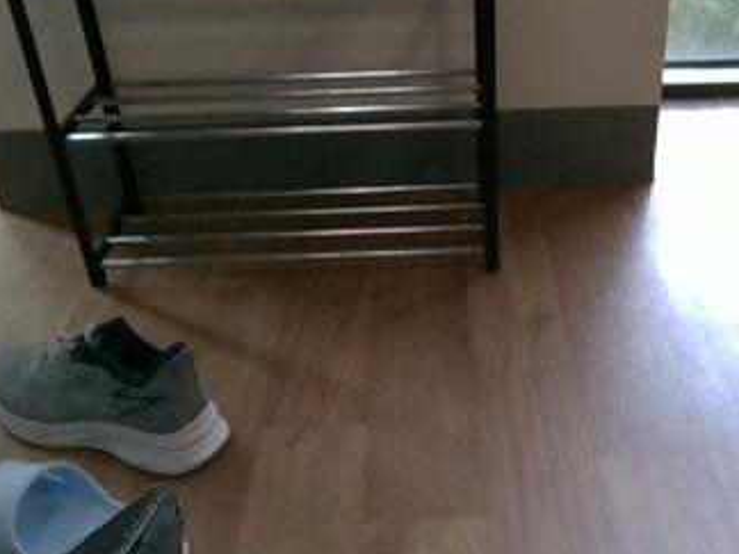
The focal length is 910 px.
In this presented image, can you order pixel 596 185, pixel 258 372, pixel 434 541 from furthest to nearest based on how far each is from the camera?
pixel 596 185 > pixel 258 372 > pixel 434 541

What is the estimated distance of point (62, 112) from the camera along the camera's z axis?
4.253ft

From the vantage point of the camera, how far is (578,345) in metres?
0.98

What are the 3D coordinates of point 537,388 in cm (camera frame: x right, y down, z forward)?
(17.4, 11.6, 92.4)

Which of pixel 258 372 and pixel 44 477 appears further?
pixel 258 372

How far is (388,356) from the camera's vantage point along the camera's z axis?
0.99 meters

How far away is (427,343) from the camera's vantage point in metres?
1.01

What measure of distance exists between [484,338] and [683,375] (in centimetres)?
22.1

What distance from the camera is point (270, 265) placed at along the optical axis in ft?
3.91

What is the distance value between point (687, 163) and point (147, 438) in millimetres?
936

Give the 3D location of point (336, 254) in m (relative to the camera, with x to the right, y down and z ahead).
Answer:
(-0.039, -0.028, 1.161)

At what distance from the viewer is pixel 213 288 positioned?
114.8 centimetres

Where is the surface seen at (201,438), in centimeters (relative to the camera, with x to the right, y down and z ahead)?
(-15.2, 15.0, 85.8)

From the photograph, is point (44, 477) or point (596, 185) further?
point (596, 185)

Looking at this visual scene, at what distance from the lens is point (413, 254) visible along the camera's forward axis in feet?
3.77

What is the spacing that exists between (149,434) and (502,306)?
428mm

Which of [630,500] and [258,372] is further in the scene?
[258,372]

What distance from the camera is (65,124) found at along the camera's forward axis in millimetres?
1209

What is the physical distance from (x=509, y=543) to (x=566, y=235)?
1.816 ft

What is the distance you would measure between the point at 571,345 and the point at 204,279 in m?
0.47

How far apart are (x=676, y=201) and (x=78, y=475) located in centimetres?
88.1

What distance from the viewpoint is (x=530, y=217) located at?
4.117 feet

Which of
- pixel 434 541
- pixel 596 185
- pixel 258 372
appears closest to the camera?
pixel 434 541
